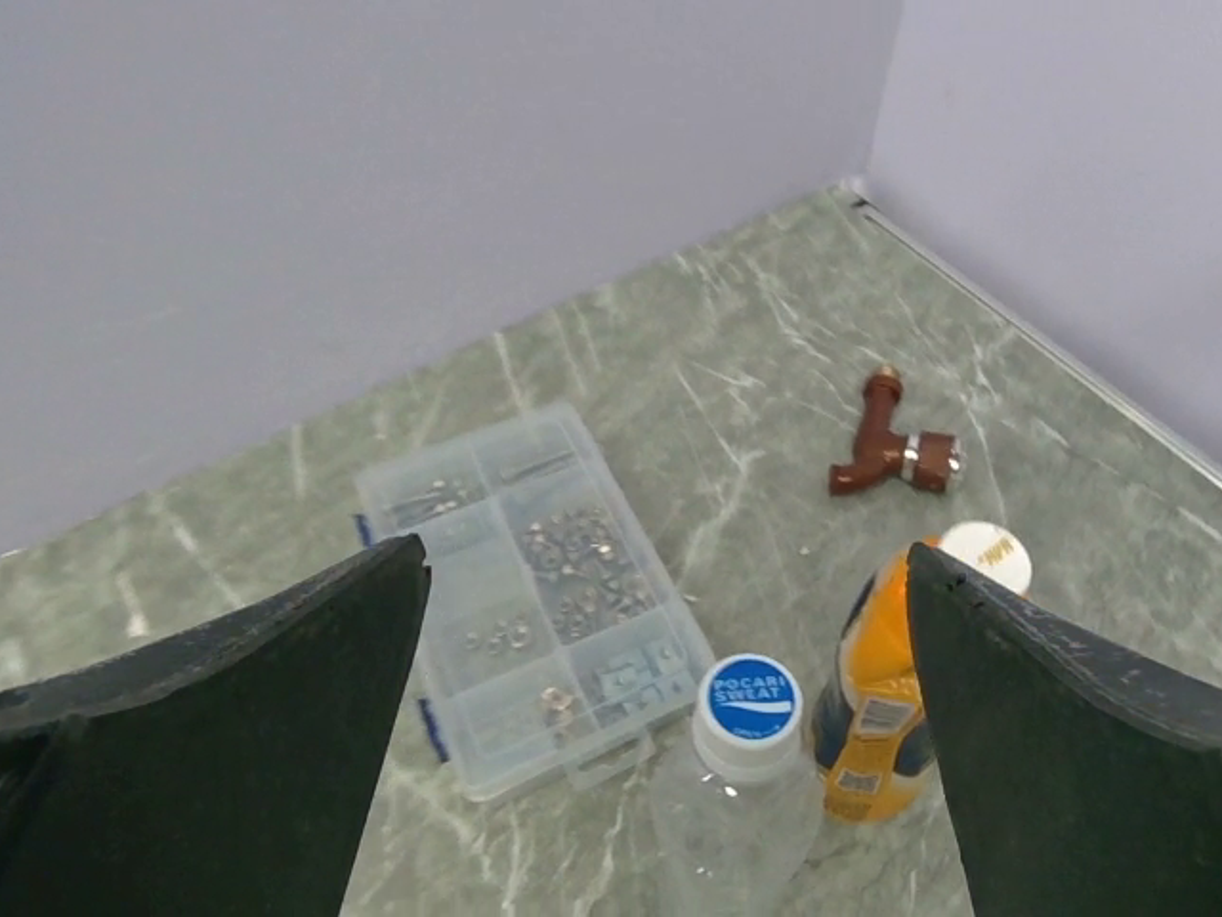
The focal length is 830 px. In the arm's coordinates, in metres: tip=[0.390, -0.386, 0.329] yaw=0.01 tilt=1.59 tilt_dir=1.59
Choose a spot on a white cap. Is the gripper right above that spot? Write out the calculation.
White cap: pixel (749, 698)
Where the gripper would land: (647, 826)
Gap right in the picture ≈ 0.027 m
Gap up in the picture ≈ 0.019 m
Picture right, in the arm's axes = (cos(yaw), sin(yaw)) = (cos(0.01), sin(0.01)) = (1.000, 0.010)
Picture up, in the arm's axes = (-sin(yaw), cos(yaw)) = (-0.010, 1.000)
Move = gap right × picture right + gap up × picture up = 0.027 × (1.000, 0.010) + 0.019 × (-0.010, 1.000) = (0.027, 0.019) m
Goal = tip + move = (0.390, -0.386) + (0.027, 0.019) = (0.417, -0.367) m
Length of the move = √(0.027² + 0.019²) = 0.033 m
Lined up (within 0.02 m)? 0.033 ≥ 0.02, so no
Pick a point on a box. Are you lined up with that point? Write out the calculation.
Box: pixel (562, 644)
Where the gripper would land: (647, 826)
Gap right in the picture ≈ -0.048 m
Gap up in the picture ≈ 0.121 m
Picture right, in the arm's axes = (cos(yaw), sin(yaw)) = (cos(0.01), sin(0.01)) = (1.000, 0.010)
Picture up, in the arm's axes = (-sin(yaw), cos(yaw)) = (-0.010, 1.000)
Move = gap right × picture right + gap up × picture up = -0.048 × (1.000, 0.010) + 0.121 × (-0.010, 1.000) = (-0.049, 0.121) m
Goal = tip + move = (0.390, -0.386) + (-0.049, 0.121) = (0.341, -0.265) m
Length of the move = √((-0.049)² + 0.121²) = 0.131 m
Lined up (within 0.02 m)? 0.131 ≥ 0.02, so no
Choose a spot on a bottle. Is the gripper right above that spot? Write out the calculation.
Bottle: pixel (737, 791)
Where the gripper would land: (647, 826)
Gap right in the picture ≈ 0.026 m
Gap up in the picture ≈ 0.002 m
Picture right, in the arm's axes = (cos(yaw), sin(yaw)) = (cos(0.01), sin(0.01)) = (1.000, 0.010)
Picture up, in the arm's axes = (-sin(yaw), cos(yaw)) = (-0.010, 1.000)
Move = gap right × picture right + gap up × picture up = 0.026 × (1.000, 0.010) + 0.002 × (-0.010, 1.000) = (0.026, 0.002) m
Goal = tip + move = (0.390, -0.386) + (0.026, 0.002) = (0.416, -0.384) m
Length of the move = √(0.026² + 0.002²) = 0.026 m
Lined up (within 0.02 m)? 0.026 ≥ 0.02, so no
